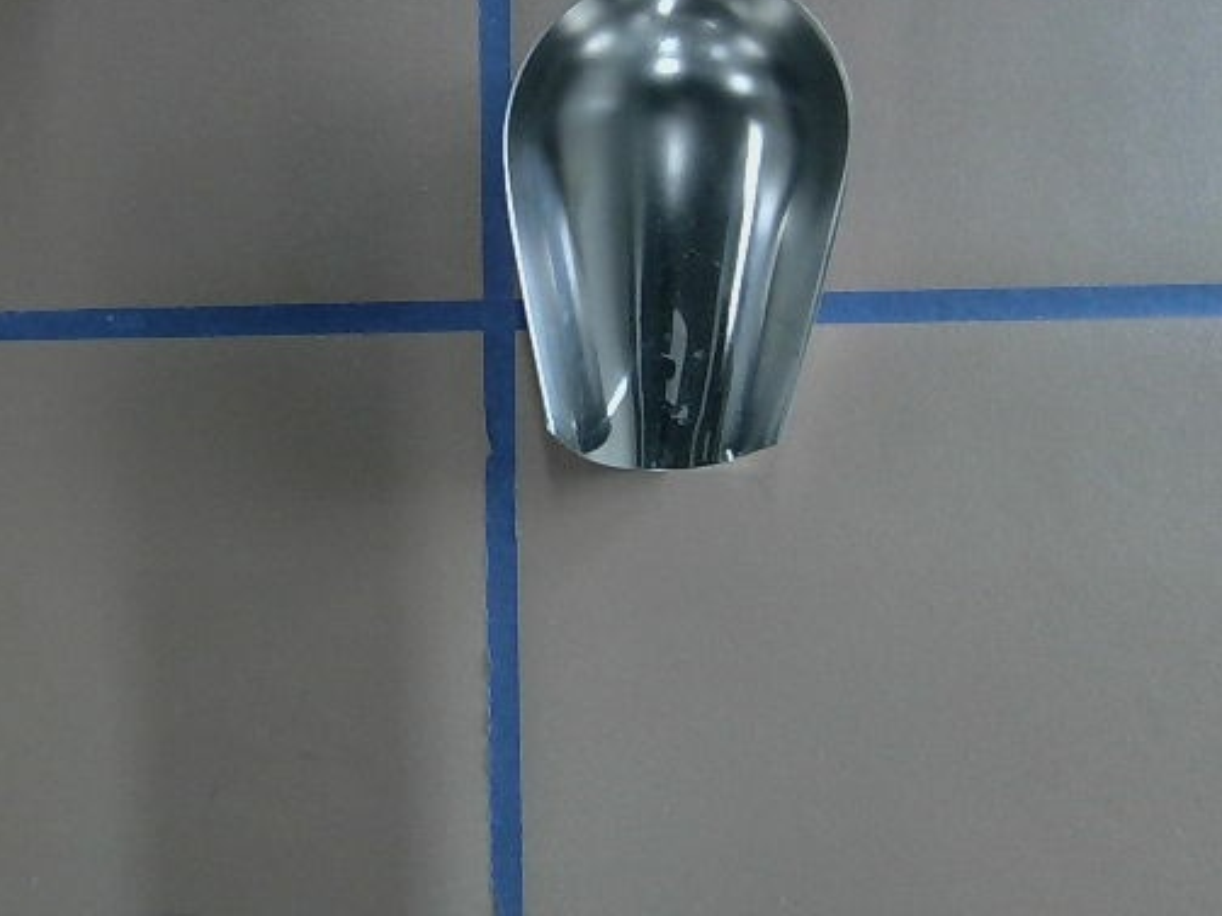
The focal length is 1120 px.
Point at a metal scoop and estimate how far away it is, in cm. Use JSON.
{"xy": [676, 212], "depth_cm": 32.3}
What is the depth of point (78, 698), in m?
0.364
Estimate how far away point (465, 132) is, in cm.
36.3
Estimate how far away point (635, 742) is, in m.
0.352
